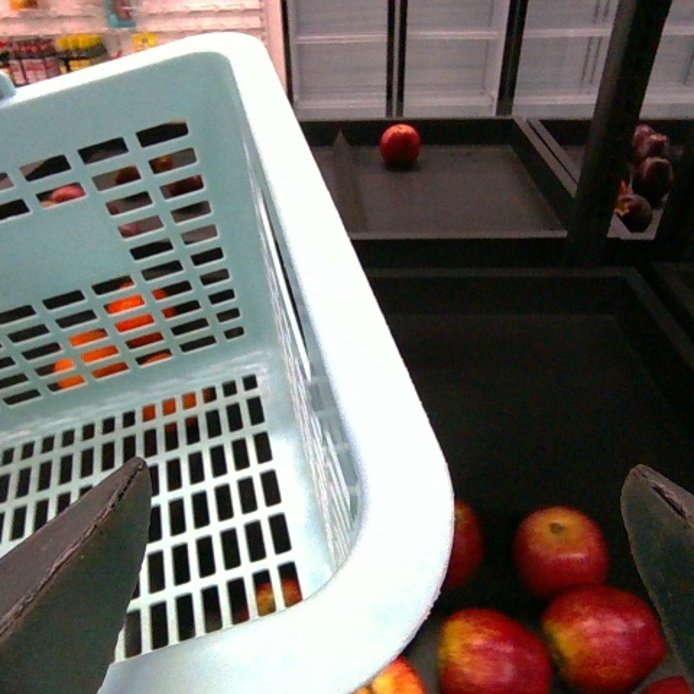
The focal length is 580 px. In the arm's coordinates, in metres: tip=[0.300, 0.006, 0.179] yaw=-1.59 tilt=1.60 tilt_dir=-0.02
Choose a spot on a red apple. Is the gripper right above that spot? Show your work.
Red apple: at (487, 654)
Going straight down, the gripper lands at: (383, 540)
Gap right in the picture ≈ 0.082 m
Gap up in the picture ≈ 0.163 m, ignoring height (the point only appears below the landing spot because of the viewpoint)
Picture right, in the arm's axes = (cos(yaw), sin(yaw)) = (cos(-1.59), sin(-1.59)) = (-0.019, -1.000)
Picture up, in the arm's axes = (-sin(yaw), cos(yaw)) = (1.000, -0.019)
Move = gap right * picture right + gap up * picture up = 0.082 * (-0.019, -1.000) + 0.163 * (1.000, -0.019) = (0.161, -0.085) m
Target = tip + move = (0.300, 0.006) + (0.161, -0.085) = (0.461, -0.079) m
Distance to move = sqrt(0.161^2 + (-0.085)^2) = 0.182 m
Lined up (within 0.02 m)? 0.182 >= 0.02, so no
